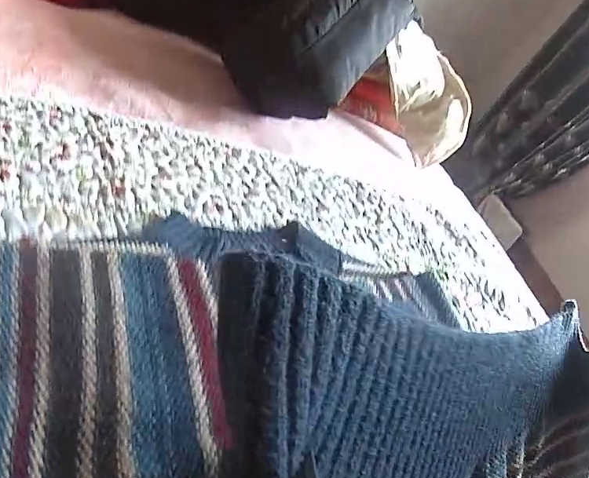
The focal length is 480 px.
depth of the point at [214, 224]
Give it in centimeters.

42.4 cm.

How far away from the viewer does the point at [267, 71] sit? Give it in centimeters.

59.7 cm.

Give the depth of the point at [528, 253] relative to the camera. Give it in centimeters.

242.7 cm.

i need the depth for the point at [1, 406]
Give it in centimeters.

18.9 cm.

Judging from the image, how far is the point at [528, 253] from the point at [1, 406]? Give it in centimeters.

264.8 cm.

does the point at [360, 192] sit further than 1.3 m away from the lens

Nope.

